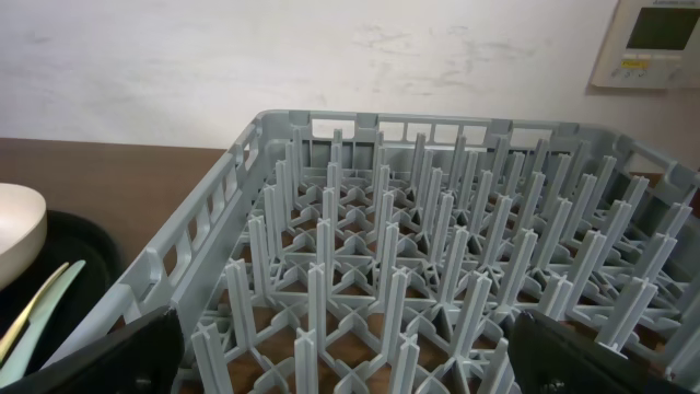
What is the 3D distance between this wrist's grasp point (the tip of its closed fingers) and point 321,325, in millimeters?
177

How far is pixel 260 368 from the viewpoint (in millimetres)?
265

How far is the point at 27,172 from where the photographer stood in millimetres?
536

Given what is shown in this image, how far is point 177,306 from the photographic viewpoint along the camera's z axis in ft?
0.841

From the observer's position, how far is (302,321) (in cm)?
30.1

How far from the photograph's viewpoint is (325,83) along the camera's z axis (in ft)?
1.892

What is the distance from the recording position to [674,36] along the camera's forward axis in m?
0.501

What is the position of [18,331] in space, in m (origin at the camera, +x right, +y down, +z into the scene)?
(-0.258, 0.106, 0.276)

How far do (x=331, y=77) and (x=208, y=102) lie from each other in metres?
0.216

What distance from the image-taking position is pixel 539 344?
0.270 feet

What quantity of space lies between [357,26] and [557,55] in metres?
0.308

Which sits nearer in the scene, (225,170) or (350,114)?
(225,170)

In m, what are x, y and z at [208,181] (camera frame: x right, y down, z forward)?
(-0.123, -0.013, 0.315)

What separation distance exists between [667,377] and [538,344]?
0.298 metres

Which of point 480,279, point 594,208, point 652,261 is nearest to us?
point 480,279

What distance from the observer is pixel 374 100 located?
0.585 m

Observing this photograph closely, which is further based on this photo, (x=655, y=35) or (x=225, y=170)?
(x=655, y=35)

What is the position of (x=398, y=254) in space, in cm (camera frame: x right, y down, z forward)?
(5.6, 6.4, 38.4)

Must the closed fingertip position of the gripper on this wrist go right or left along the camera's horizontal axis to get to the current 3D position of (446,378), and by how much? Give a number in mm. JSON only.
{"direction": "right", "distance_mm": 73}

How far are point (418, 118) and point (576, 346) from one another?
47.2 centimetres

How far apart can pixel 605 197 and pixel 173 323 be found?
1.849ft

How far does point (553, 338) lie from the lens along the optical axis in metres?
0.077

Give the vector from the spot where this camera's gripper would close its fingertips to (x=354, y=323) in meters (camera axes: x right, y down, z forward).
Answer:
(0.007, 0.072, 0.202)

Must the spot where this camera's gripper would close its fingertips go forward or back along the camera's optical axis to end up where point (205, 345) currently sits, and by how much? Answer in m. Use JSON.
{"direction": "forward", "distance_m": 0.097}

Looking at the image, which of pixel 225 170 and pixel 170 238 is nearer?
pixel 170 238

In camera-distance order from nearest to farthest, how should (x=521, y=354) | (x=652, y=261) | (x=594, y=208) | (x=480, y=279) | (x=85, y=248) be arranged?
(x=521, y=354) → (x=480, y=279) → (x=652, y=261) → (x=85, y=248) → (x=594, y=208)

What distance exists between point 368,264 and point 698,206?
38.0 centimetres
